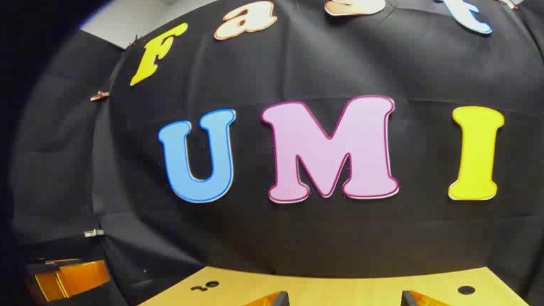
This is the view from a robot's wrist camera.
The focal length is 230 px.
The 3D distance between the point at <302, 25> and the point at <360, 80> comes to 28.5 cm.
Of the point at <209, 70> and the point at <302, 25>, the shallower in depth is the point at <302, 25>.
Of the point at <296, 275> and the point at <465, 202>, the one sitting further away is the point at <296, 275>.
